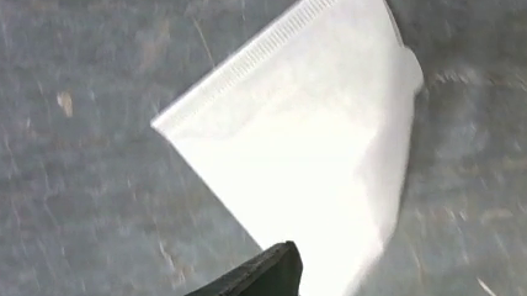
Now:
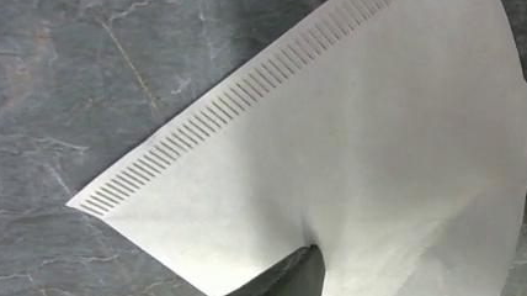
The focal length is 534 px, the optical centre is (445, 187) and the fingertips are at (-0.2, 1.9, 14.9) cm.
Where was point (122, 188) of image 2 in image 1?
[181, 116]
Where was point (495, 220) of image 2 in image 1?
[393, 145]
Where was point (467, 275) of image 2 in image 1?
[378, 188]
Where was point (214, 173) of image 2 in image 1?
[231, 108]
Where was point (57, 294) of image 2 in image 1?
[141, 196]
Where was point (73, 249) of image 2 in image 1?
[156, 163]
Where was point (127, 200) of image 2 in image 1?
[182, 124]
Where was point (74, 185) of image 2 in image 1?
[159, 115]
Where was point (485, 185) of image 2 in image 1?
[385, 119]
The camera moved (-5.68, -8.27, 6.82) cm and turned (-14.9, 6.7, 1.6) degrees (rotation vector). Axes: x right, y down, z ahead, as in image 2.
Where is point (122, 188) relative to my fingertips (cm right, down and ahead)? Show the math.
In image 1: (181, 116)
Lens distortion: small
With the camera's turn undone = (181, 116) rotated by (14.9, -6.7, -1.6) degrees = (70, -35)
Parallax in y = -35 − 188 = -223 px
Pixels from centre = -35 − 187 = -222 px
Depth = (focal length × move down − pixels from centre × move ahead) / parallax = (534 × (-8.27) − (-222) × 6.82) / (-223) = (-4416.18 − (-1514.04)) / (-223) = -2902.14 / (-223) = 13.0 cm
Right of the camera = (x − centre x) × depth / focal length = (122 − 445) × 13.0 / 534 = -7.9 cm
Down from the camera = (y − centre y) × depth / focal length = (188 − 187) × 13.0 / 534 = 0.0 cm
From the fingertips = (right, down, depth) − fingertips = (-7.9, 0.0, 13.0) − (-0.2, 1.9, 14.9) = (-7.7, -1.9, -1.9) cm
Would closing now pinch that exact spot? no
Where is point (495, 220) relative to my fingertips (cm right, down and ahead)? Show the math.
In image 1: (393, 145)
Lens distortion: small
With the camera's turn undone = (393, 145) rotated by (14.9, -6.7, -1.6) degrees = (320, -1)
Parallax in y = -1 − 220 = -221 px
Pixels from centre = -1 − 187 = -188 px
Depth = (focal length × move down − pixels from centre × move ahead) / parallax = (534 × (-8.27) − (-188) × 6.82) / (-221) = (-4416.18 − (-1282.16)) / (-221) = -3134.02 / (-221) = 14.2 cm
Right of the camera = (x − centre x) × depth / focal length = (495 − 445) × 14.2 / 534 = 1.3 cm
Down from the camera = (y − centre y) × depth / focal length = (220 − 187) × 14.2 / 534 = 0.9 cm
From the fingertips = (right, down, depth) − fingertips = (1.3, 0.9, 14.2) − (-0.2, 1.9, 14.9) = (1.5, -1.0, -0.7) cm
Would closing now pinch that exact spot? maybe
